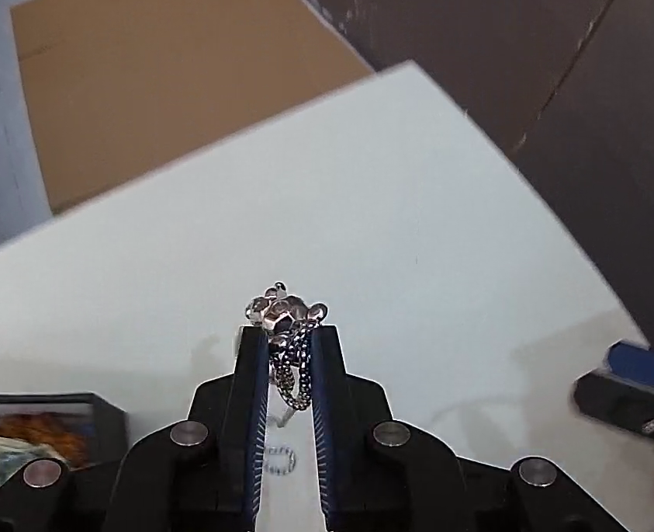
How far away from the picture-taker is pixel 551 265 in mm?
277

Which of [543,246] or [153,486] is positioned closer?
[153,486]

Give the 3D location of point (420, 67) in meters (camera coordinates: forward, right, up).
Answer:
(0.815, 0.177, 0.360)

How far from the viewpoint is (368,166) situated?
288 mm

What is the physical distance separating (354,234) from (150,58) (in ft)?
2.703

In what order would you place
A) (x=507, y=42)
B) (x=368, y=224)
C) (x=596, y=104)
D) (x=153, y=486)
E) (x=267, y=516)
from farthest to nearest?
(x=507, y=42)
(x=596, y=104)
(x=368, y=224)
(x=267, y=516)
(x=153, y=486)

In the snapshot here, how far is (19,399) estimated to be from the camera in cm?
15.6

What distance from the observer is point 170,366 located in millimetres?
224

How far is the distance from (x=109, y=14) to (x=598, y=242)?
1.105 m

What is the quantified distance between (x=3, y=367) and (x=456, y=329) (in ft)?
0.798

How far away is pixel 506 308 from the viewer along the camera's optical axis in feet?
0.861

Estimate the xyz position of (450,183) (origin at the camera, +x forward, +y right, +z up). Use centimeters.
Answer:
(29.1, 7.8, 5.0)

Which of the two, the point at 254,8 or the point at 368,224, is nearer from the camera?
the point at 368,224

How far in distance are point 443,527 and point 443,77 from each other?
0.825 metres

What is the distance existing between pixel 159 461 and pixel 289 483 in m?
0.158

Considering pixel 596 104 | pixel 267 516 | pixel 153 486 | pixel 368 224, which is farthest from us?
pixel 596 104

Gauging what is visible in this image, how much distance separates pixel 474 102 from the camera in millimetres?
744

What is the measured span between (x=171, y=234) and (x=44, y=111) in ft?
2.497

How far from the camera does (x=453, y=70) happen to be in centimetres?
74.8

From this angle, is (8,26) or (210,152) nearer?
(210,152)

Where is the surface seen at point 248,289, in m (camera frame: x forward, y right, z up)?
(0.247, -0.041, -0.012)

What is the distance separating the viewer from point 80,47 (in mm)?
865

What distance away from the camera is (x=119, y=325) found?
0.228 metres
